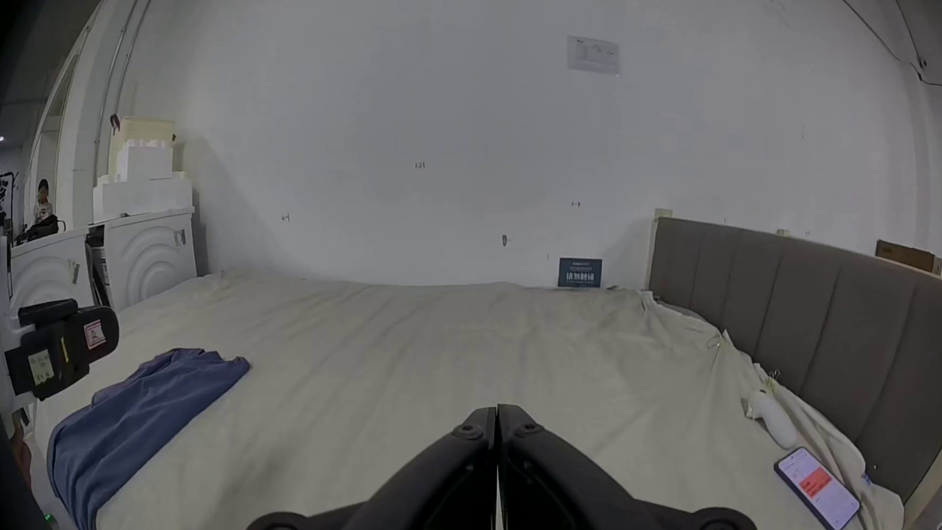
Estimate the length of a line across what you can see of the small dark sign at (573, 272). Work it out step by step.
True size ≈ 17.8 cm
Edge pixels: (558, 272), (601, 273)
Apparent size = √((601 − 558)² + (273 − 272)²) = 43 px
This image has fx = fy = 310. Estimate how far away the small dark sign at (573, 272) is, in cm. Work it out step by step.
Depth = focal length × true size / apparent size = 310 × 17.8 / 43 = 128.3 cm
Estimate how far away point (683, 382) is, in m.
0.498
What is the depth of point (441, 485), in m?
0.061
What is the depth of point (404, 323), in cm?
76.7
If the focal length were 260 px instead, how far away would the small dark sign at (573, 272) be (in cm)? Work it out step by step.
Depth = focal length × true size / apparent size = 260 × 17.8 / 43 = 107.6 cm
